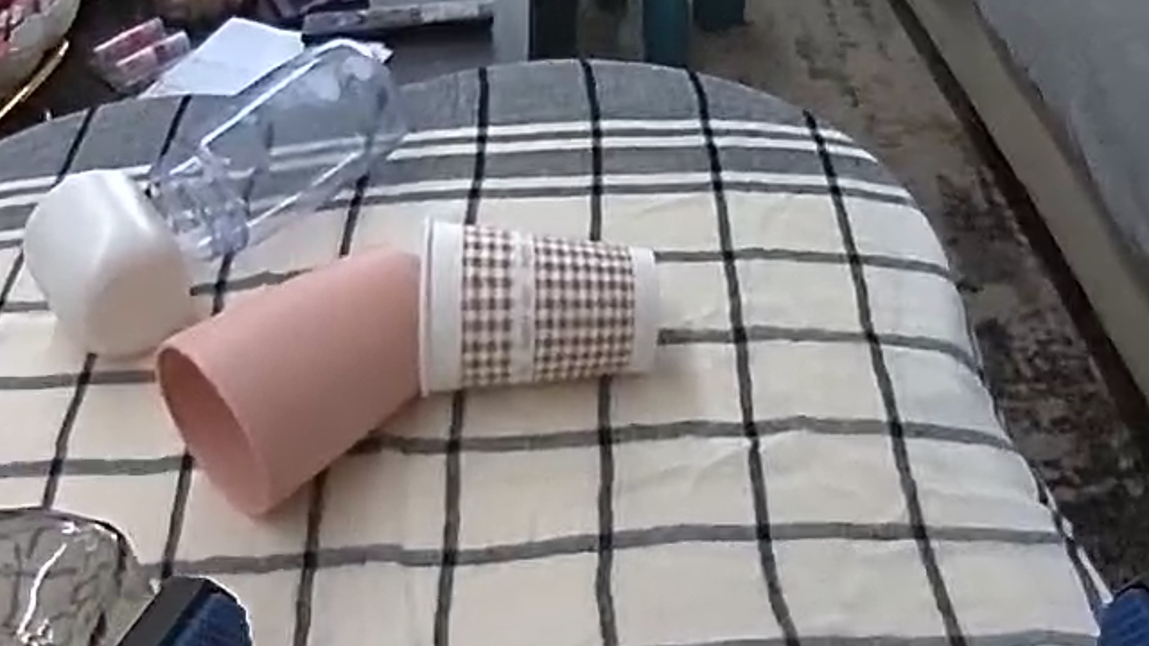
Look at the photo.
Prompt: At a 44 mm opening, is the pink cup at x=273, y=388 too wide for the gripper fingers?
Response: yes

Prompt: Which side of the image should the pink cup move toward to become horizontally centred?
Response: right

